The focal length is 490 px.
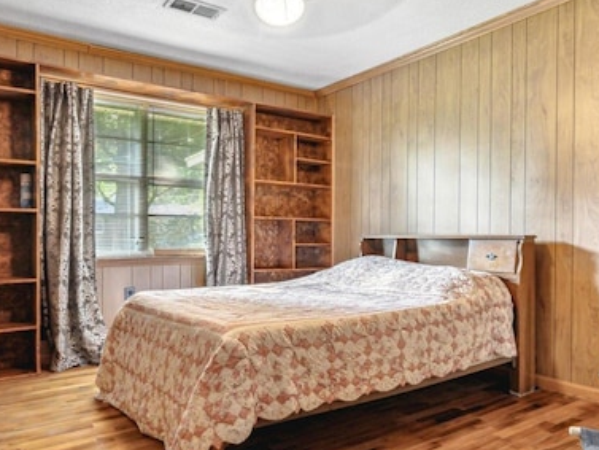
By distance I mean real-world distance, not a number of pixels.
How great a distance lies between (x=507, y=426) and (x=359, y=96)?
10.7ft

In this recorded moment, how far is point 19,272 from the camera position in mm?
3831

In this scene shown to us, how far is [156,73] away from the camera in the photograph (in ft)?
14.1

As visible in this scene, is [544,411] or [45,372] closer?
[544,411]

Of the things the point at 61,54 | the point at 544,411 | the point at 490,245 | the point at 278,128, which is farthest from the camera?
the point at 278,128

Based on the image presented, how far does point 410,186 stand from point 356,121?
102 cm

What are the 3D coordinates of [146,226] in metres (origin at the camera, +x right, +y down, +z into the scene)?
(-1.38, 0.01, 4.45)

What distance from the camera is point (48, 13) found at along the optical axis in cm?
343

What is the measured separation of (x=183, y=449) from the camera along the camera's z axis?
190 cm

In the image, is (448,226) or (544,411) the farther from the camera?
(448,226)

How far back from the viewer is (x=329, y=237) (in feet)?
16.9

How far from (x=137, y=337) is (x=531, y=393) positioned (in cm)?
245

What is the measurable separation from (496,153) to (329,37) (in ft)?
5.04

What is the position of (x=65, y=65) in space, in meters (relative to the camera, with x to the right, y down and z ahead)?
(-1.83, -1.25, 3.88)

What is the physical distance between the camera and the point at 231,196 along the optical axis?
4.60 meters

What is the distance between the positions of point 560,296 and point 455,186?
1.10 m

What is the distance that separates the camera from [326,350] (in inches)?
87.7

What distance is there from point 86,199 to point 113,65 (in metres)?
1.14

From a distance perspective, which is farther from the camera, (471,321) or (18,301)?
(18,301)

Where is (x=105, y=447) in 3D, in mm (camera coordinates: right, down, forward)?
(-915, 1053, 2322)

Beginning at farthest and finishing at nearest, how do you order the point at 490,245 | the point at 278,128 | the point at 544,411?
the point at 278,128 > the point at 490,245 > the point at 544,411

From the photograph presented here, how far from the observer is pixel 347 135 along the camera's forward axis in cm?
493

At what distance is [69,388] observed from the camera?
3232mm
